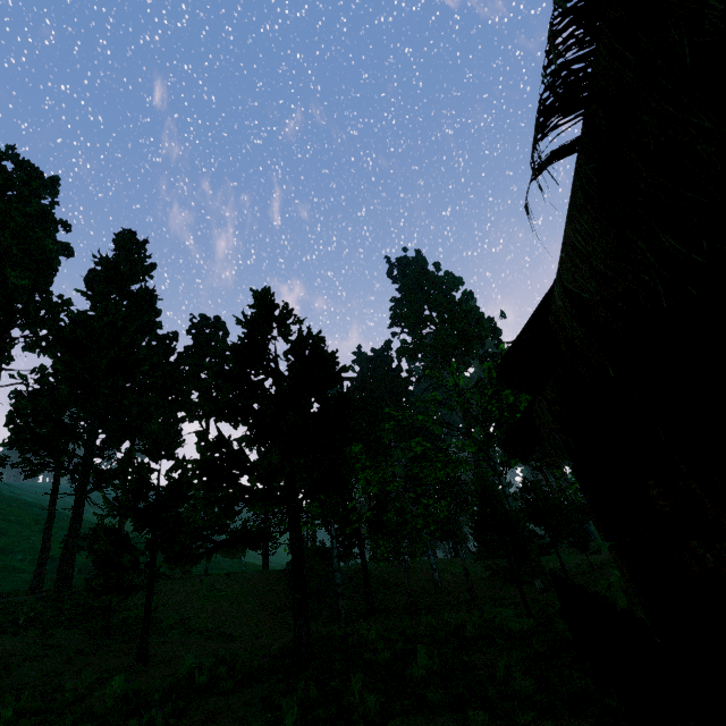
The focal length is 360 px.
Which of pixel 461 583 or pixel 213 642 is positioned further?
pixel 461 583

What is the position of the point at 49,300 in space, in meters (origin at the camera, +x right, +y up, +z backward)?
(-24.40, 4.90, -28.23)

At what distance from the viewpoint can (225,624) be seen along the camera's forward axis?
19.5m

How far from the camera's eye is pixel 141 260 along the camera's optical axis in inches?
1510

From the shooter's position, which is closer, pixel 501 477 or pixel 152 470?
pixel 152 470

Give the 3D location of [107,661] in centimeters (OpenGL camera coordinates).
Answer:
(-972, -1135, -1379)

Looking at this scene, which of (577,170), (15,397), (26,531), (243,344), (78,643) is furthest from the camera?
(26,531)

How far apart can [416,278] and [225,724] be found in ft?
206

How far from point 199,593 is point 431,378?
135 ft

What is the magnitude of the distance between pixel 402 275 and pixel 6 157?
176ft

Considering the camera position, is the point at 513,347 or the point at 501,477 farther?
the point at 501,477

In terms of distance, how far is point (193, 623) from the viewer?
18.8m

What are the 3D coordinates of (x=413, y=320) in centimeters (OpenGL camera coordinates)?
(838, 706, -6028)

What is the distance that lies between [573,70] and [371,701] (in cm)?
652

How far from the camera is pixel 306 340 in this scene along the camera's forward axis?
1030 cm

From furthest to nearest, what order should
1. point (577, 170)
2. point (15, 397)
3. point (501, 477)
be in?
point (15, 397)
point (501, 477)
point (577, 170)

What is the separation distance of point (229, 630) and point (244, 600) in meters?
3.42

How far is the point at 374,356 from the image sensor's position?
66.9 meters

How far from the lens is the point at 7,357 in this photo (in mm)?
33250

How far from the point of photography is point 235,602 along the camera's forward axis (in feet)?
71.7

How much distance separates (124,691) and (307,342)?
827 cm

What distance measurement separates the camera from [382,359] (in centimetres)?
6800

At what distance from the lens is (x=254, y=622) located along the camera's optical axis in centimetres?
2169
